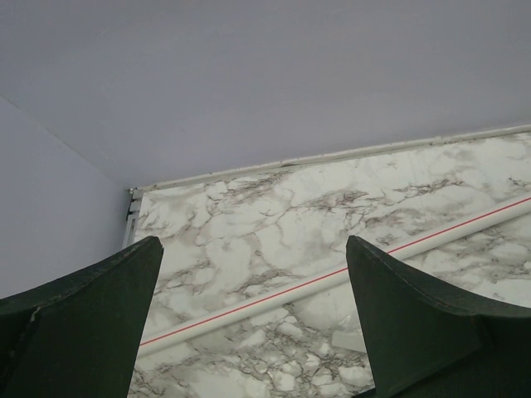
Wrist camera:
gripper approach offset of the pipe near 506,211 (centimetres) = 19
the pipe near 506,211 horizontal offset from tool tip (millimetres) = right by 335
